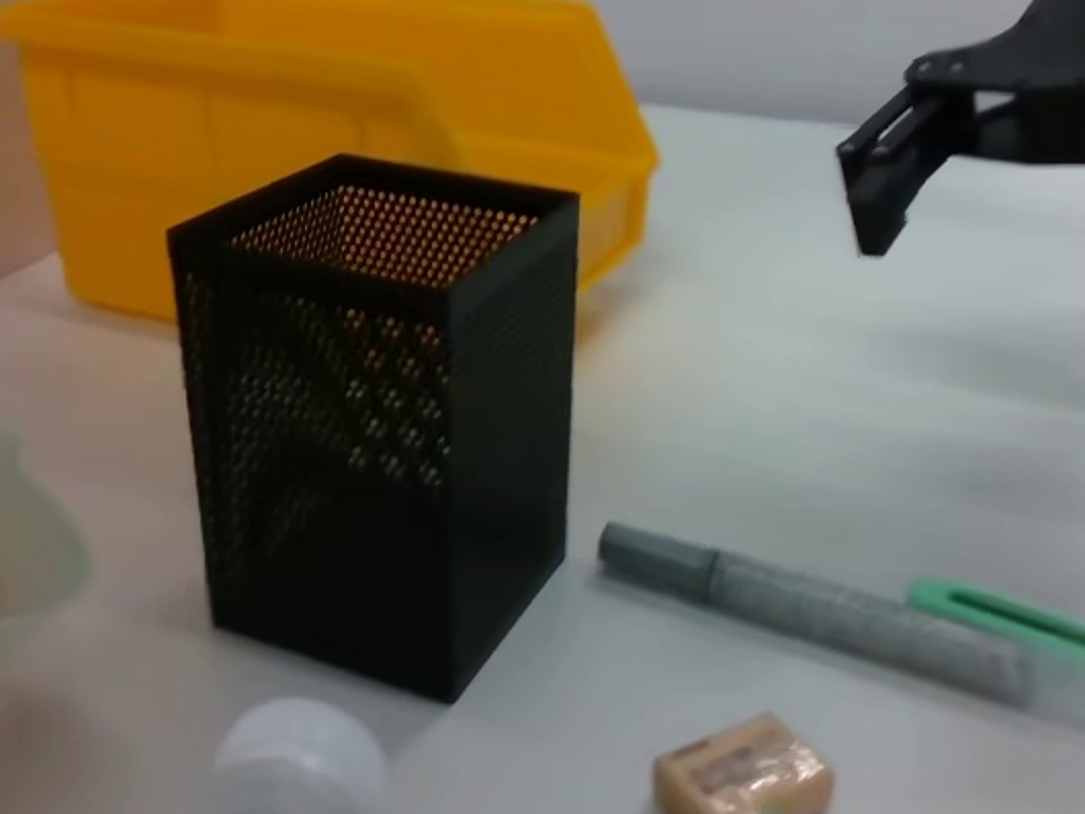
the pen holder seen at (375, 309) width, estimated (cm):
10
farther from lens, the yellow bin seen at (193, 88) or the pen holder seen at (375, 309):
yellow bin
